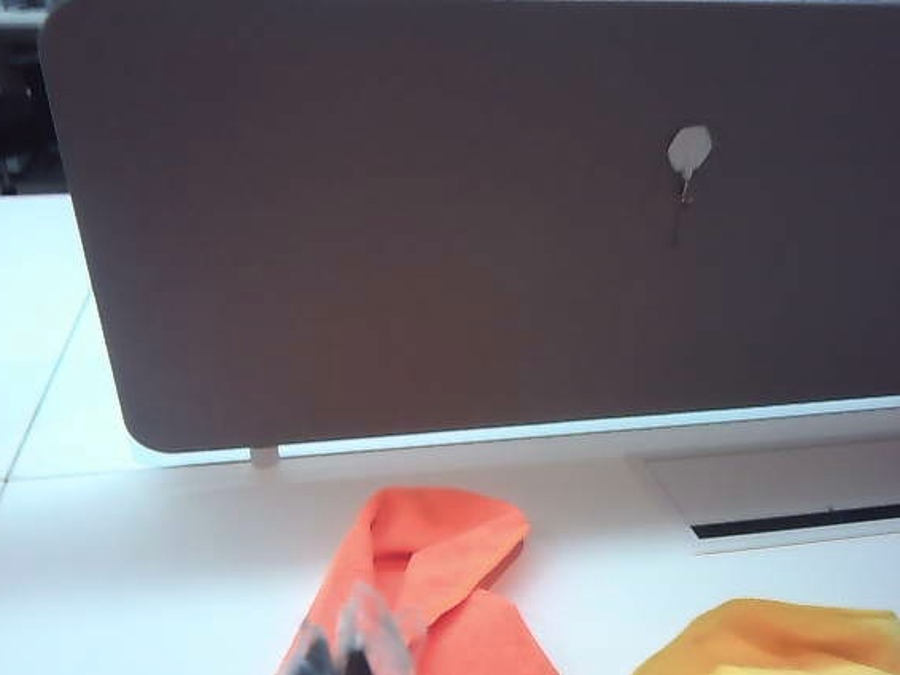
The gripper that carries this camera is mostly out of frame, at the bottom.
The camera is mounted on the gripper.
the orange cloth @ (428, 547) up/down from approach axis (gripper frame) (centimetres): down: 26
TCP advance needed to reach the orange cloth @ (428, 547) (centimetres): 31
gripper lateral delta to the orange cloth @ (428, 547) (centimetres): right: 2
